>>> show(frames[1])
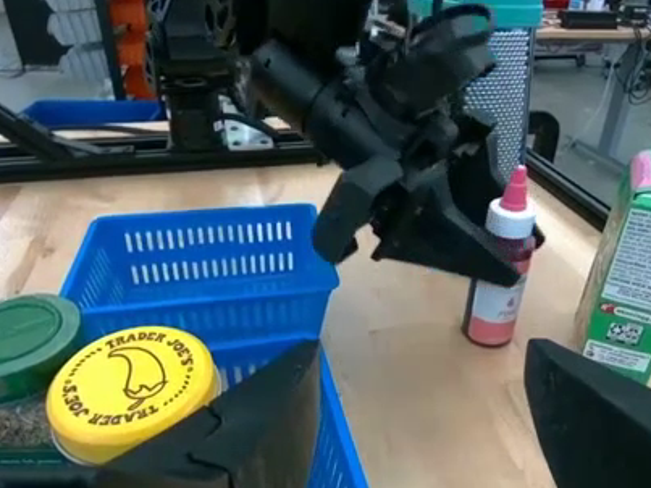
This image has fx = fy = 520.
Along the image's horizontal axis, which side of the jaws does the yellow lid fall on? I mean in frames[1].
Left.
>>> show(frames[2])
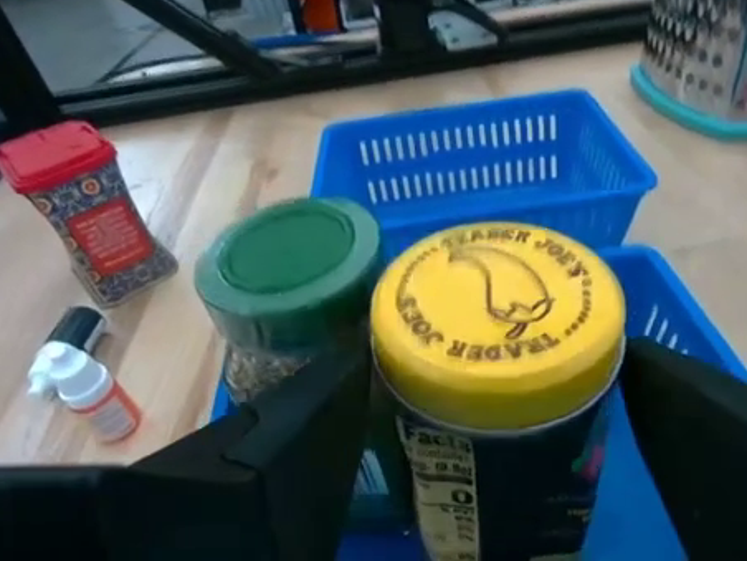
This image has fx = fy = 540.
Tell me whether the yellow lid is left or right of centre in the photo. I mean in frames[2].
Right.
